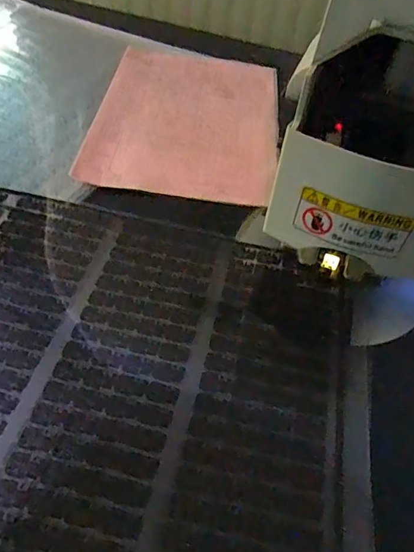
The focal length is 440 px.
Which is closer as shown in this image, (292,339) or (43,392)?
(43,392)

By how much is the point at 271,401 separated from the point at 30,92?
485 mm

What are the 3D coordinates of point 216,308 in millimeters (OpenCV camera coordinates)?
(8, 26, 358)

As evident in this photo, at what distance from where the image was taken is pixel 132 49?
24.63 inches

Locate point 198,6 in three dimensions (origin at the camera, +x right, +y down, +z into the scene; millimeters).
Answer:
(-17, -523, 852)

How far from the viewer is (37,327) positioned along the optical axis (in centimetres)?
33.3

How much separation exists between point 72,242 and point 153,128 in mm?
195

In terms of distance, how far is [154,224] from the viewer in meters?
0.42

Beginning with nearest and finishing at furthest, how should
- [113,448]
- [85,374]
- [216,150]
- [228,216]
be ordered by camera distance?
[113,448] → [85,374] → [228,216] → [216,150]

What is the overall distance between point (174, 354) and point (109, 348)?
0.05 m

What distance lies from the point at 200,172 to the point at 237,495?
1.044ft

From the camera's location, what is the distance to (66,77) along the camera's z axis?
1.907 ft

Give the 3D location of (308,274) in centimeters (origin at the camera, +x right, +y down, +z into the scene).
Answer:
(9.0, -0.1, 39.1)

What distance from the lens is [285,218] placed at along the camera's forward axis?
0.32m

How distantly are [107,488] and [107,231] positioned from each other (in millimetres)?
218

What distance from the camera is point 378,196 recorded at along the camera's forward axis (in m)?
0.28

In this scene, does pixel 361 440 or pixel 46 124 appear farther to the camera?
pixel 46 124

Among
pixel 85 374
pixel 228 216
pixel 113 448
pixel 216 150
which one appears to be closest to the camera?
pixel 113 448

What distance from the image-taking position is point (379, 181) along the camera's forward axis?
279mm

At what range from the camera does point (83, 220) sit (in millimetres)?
408

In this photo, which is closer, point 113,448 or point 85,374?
point 113,448

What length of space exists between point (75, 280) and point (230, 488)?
20.0cm

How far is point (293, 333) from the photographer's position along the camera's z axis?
13.70 inches
